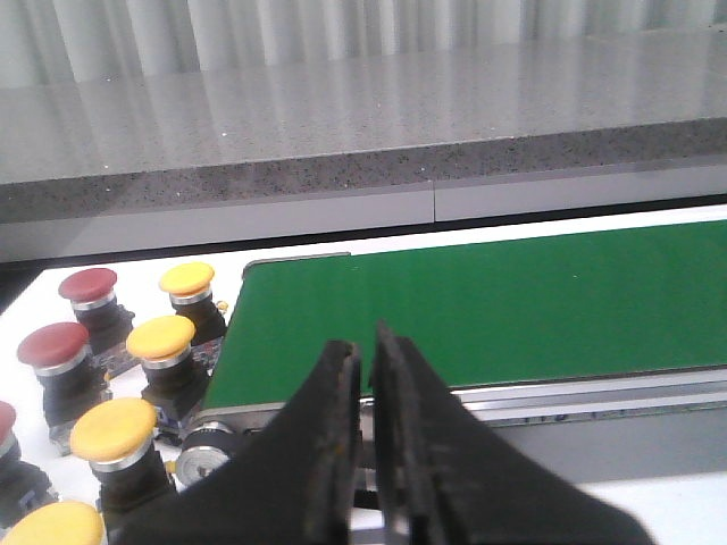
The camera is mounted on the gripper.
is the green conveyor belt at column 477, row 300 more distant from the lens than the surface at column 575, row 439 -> Yes.
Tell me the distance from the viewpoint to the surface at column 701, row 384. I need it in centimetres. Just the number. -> 27.3
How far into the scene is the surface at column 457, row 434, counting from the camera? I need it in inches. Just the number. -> 3.1
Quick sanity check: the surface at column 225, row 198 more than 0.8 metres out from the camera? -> No.
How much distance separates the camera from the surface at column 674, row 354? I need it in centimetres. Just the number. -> 28.1
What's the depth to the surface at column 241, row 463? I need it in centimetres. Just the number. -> 7.0
